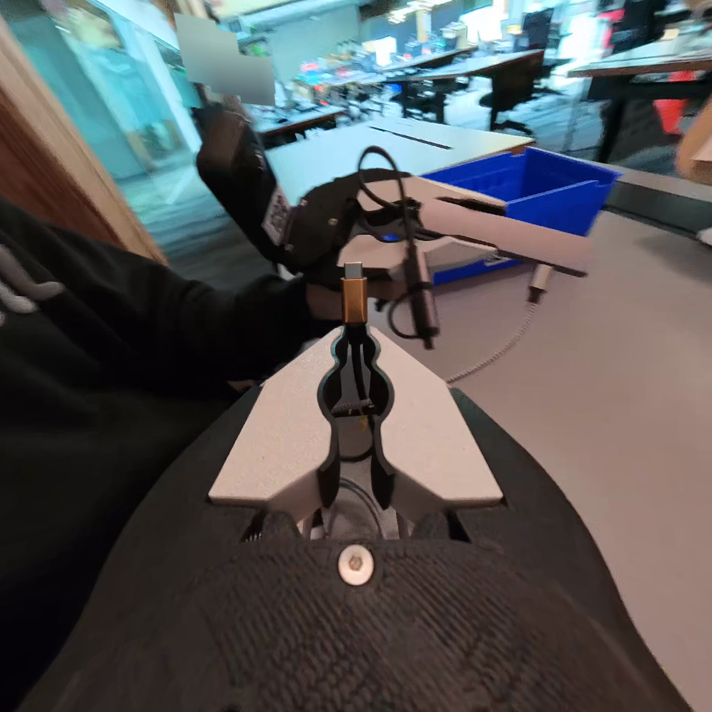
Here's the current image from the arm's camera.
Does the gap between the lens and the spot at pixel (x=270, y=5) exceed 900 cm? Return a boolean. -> False
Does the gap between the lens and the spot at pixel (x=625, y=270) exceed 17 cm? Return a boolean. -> True
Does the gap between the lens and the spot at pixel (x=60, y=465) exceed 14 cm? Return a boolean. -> True
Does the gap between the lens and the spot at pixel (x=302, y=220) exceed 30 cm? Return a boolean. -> False
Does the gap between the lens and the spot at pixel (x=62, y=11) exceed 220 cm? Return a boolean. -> True
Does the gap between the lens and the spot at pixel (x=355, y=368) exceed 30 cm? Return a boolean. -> False
